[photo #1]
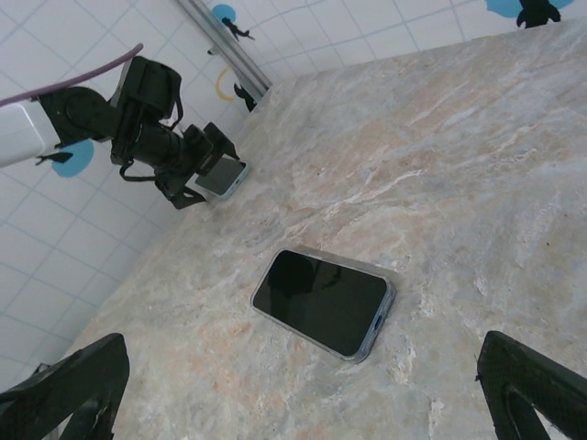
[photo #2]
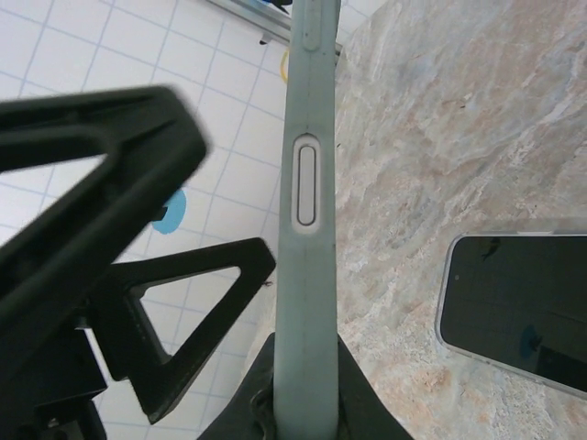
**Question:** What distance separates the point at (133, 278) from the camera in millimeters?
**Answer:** Roughly 150 millimeters.

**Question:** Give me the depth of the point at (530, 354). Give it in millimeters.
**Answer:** I'd say 175 millimeters.

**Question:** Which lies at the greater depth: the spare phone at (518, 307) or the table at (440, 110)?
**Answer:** That's the table.

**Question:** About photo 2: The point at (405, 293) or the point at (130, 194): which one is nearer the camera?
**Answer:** Going with the point at (130, 194).

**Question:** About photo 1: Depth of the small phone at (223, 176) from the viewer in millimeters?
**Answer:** Close to 629 millimeters.

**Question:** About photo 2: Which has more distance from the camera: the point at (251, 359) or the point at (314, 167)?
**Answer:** the point at (251, 359)

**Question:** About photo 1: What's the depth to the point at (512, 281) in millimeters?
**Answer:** Roughly 240 millimeters.

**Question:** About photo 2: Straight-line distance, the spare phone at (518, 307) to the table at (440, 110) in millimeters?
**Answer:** Approximately 197 millimeters.

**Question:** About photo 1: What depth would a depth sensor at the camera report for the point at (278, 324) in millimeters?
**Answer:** That's 340 millimeters.

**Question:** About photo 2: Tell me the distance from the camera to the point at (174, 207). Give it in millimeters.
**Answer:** Maybe 613 millimeters.

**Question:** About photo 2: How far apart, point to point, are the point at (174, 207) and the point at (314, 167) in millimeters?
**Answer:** It's about 581 millimeters.

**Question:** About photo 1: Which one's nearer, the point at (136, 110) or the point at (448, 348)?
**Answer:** Looks like the point at (448, 348).

